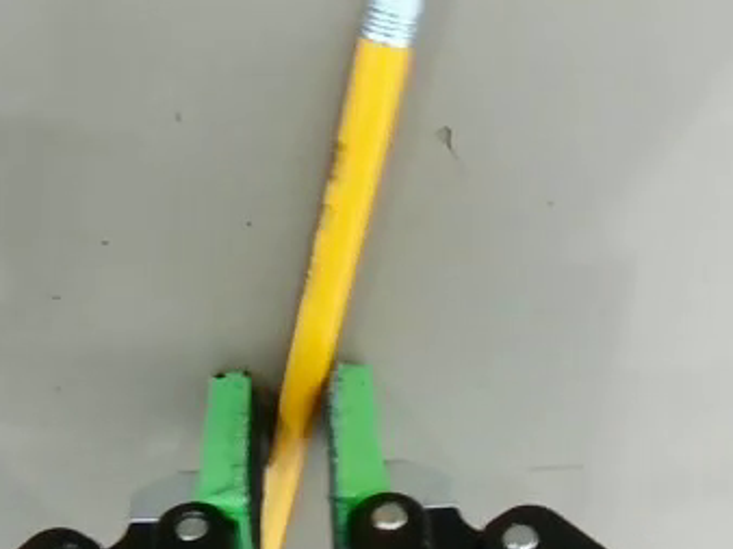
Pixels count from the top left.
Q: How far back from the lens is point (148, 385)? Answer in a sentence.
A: The distance between the lens and point (148, 385) is 6 inches.
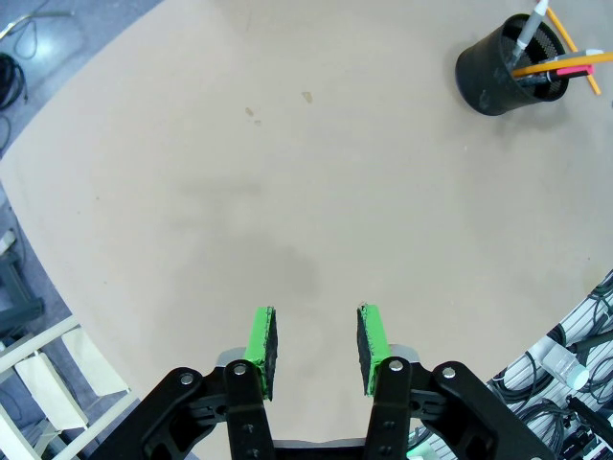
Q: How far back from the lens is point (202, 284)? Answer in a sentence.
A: The distance between the lens and point (202, 284) is 14 inches.
